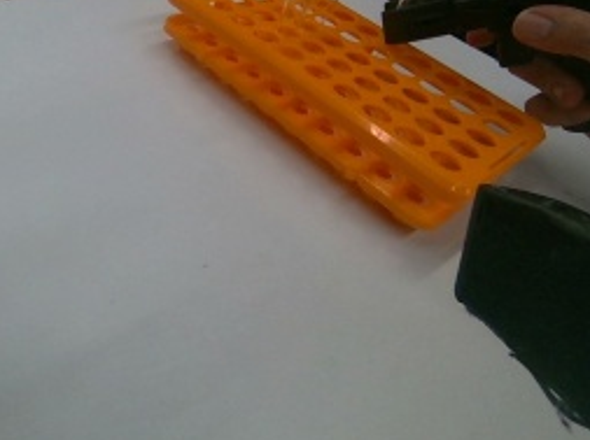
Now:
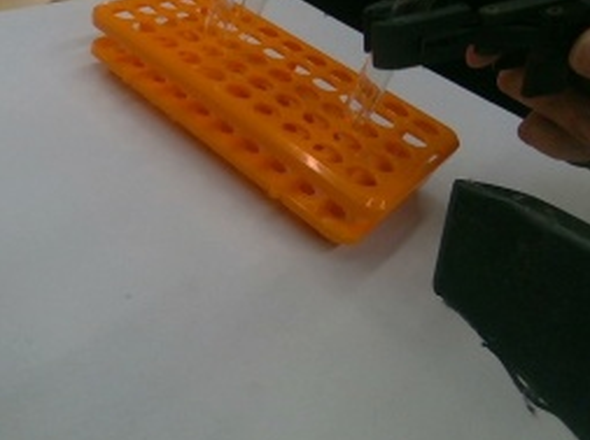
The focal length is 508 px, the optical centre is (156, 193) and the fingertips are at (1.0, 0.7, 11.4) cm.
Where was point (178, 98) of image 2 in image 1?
[251, 78]
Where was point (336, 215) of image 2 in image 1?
[414, 199]
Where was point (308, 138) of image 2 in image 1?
[390, 121]
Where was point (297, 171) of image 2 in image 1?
[376, 153]
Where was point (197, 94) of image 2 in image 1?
[275, 72]
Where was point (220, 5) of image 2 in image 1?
out of view
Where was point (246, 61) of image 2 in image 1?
[322, 43]
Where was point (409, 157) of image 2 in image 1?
[493, 144]
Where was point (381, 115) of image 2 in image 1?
[462, 103]
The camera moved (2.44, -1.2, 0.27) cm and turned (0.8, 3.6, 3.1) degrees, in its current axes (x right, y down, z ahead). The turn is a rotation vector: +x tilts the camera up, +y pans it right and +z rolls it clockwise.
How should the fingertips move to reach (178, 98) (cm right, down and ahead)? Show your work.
In image 1: (251, 78)
Lens distortion: small
Corrected for the turn = (251, 78) rotated by (-0.8, -3.6, -3.1) degrees = (212, 82)
Parallax in x = 212 - 178 = 34 px
Pixels from centre = 212 - 156 = 56 px
Depth = (focal length * move right - pixels from centre * move ahead) / parallax = (508 * 2.44 - 56 * 0.27) / 34 = (1239.52 - 15.12) / 34 = 1224.4 / 34 = 36.0 cm
Right of the camera = (x - centre x) * depth / focal length = (178 - 156) * 36.0 / 508 = 1.6 cm
Down from the camera = (y - centre y) * depth / focal length = (98 - 193) * 36.0 / 508 = -6.7 cm
From the fingertips = (right, down, depth) - fingertips = (1.6, -6.7, 36.0) - (1.0, 0.7, 11.4) = (0.6, -7.4, 24.6) cm
Between the fingers? no
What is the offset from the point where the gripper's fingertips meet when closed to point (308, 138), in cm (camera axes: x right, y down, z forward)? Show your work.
In image 1: (390, 121)
Lens distortion: small
Corrected for the turn = (390, 121) rotated by (-0.8, -3.6, -3.1) degrees = (348, 119)
Parallax in x = 348 - 308 = 40 px
Pixels from centre = 348 - 156 = 192 px
Depth = (focal length * move right - pixels from centre * move ahead) / parallax = (508 * 2.44 - 192 * 0.27) / 40 = (1239.52 - 51.84) / 40 = 1187.68 / 40 = 29.7 cm
Right of the camera = (x - centre x) * depth / focal length = (308 - 156) * 29.7 / 508 = 8.9 cm
Down from the camera = (y - centre y) * depth / focal length = (138 - 193) * 29.7 / 508 = -3.2 cm
From the fingertips = (right, down, depth) - fingertips = (8.9, -3.2, 29.7) - (1.0, 0.7, 11.4) = (7.9, -3.9, 18.3) cm
Between the fingers? no
